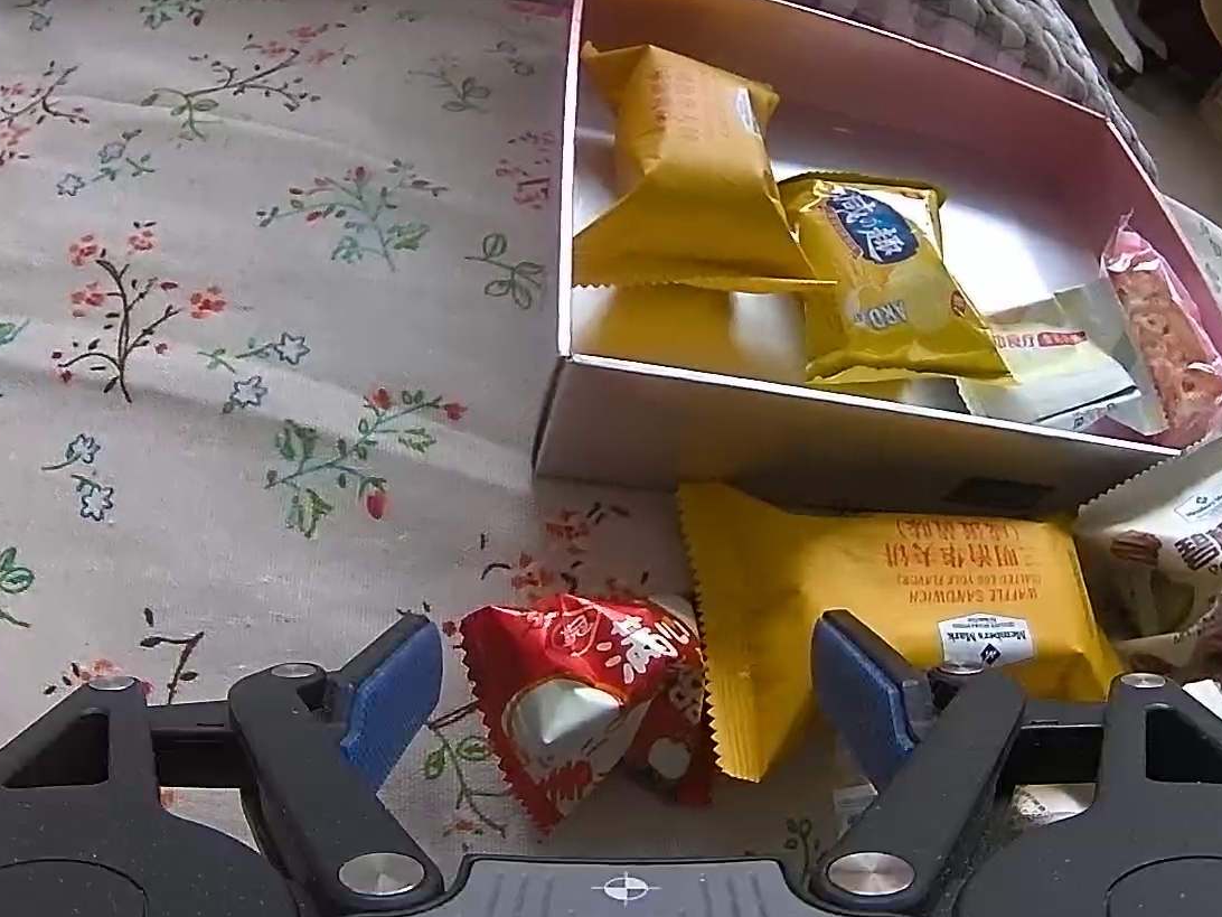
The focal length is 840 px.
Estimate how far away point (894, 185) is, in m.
0.258
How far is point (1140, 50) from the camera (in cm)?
149.6
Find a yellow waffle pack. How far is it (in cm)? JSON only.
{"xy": [697, 213], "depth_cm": 21.5}
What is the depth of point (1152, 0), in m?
1.465
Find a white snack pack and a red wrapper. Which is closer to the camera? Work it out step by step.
White snack pack: pixel (1176, 546), depth ≈ 18.0 cm
Red wrapper: pixel (585, 689), depth ≈ 14.0 cm
Compare the depths: 14.0 < 18.0
Closer: red wrapper
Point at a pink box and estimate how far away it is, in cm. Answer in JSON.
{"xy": [1040, 178], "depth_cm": 34.1}
